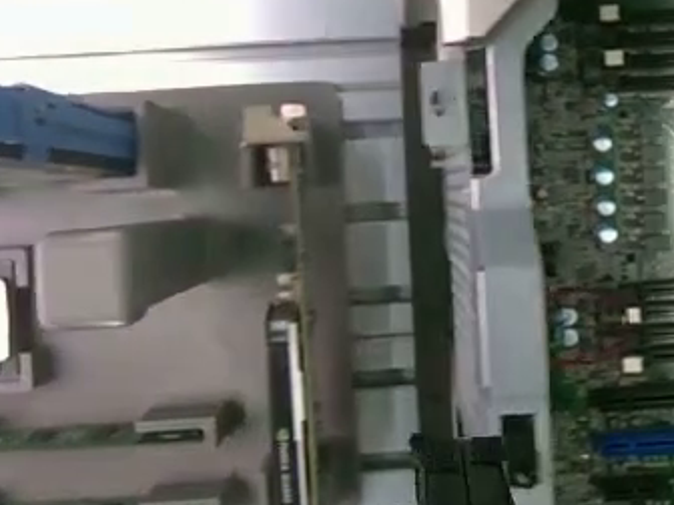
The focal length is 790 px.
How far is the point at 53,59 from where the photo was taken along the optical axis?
1.270 ft

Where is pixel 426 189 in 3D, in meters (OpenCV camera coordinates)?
(0.041, -0.029, 0.361)

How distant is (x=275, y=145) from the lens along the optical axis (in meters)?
0.270

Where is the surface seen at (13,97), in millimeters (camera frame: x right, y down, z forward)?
(-92, -45, 232)

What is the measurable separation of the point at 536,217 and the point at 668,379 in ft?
0.317

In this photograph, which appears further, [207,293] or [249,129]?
[207,293]

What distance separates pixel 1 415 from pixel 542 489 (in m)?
0.275

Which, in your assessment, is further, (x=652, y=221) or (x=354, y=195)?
(x=354, y=195)

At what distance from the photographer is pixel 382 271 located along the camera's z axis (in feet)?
1.257

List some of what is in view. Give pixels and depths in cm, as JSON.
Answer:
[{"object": "metal bracket", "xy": [275, 129], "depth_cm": 25.7}]

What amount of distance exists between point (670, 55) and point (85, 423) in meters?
0.321

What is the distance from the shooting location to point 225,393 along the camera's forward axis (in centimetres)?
38.2

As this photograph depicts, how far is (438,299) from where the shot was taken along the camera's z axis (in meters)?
0.365

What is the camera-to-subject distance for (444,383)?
0.368 metres

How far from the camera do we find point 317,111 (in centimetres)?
37.6

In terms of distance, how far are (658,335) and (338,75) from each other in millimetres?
194

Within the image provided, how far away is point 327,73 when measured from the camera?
377 mm

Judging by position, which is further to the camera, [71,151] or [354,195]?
[354,195]
